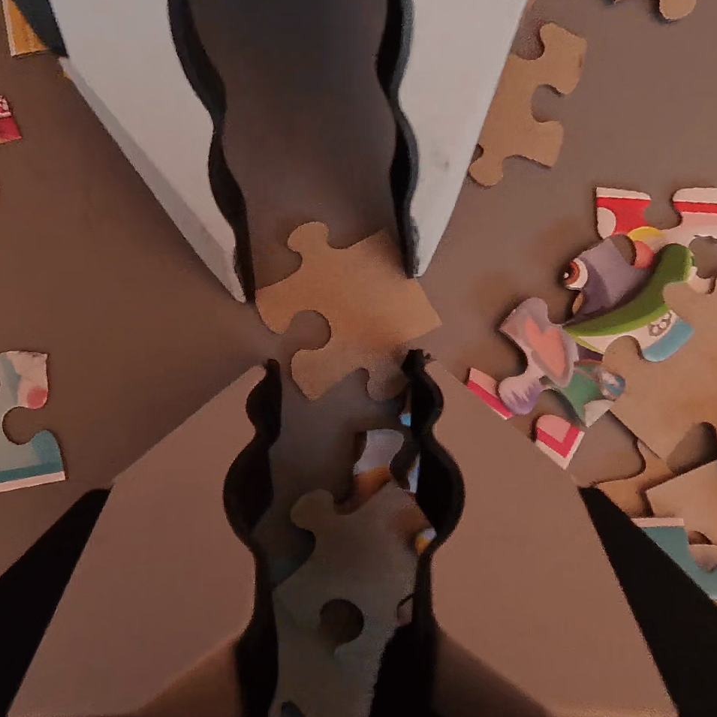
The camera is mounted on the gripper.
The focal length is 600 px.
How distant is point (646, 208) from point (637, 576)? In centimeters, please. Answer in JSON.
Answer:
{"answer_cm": 12.2}
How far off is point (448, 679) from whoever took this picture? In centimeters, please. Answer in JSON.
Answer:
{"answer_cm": 6.8}
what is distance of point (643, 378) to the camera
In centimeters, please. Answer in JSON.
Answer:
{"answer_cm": 15.7}
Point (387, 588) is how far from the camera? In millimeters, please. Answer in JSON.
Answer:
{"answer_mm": 141}
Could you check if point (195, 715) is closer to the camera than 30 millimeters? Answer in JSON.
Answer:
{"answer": false}
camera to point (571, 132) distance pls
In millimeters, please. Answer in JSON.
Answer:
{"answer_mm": 174}
